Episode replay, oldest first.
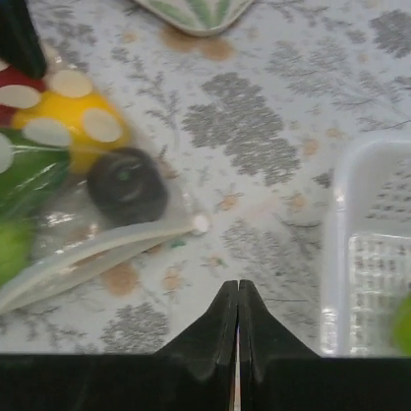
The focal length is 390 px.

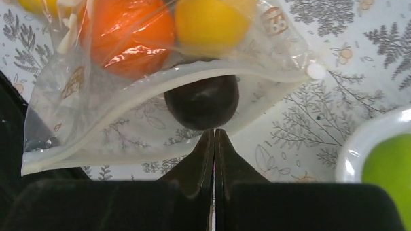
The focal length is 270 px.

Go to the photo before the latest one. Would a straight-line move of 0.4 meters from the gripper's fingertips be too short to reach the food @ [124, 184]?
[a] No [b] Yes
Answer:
a
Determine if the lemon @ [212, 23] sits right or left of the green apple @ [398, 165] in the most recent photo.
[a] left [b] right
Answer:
a
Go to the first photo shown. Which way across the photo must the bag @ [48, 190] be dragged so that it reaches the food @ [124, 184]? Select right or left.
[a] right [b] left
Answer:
a
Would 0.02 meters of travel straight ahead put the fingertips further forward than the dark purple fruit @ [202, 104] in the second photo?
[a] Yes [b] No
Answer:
b
